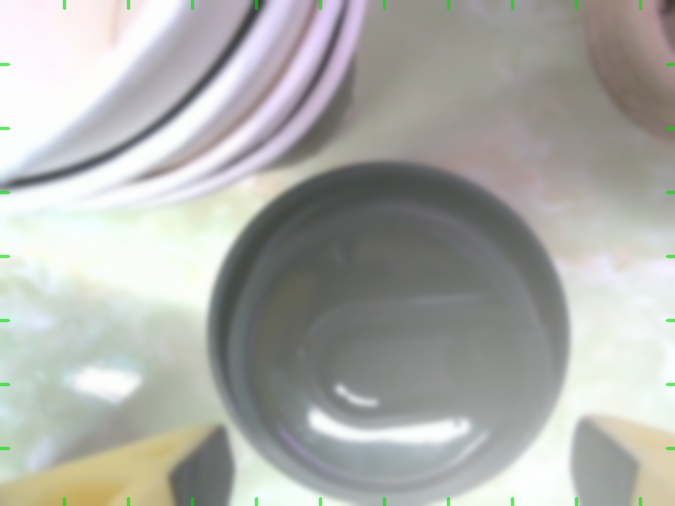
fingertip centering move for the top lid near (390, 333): Left by 3 mm and up by 3 mm.
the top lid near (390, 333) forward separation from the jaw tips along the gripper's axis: 32 mm.
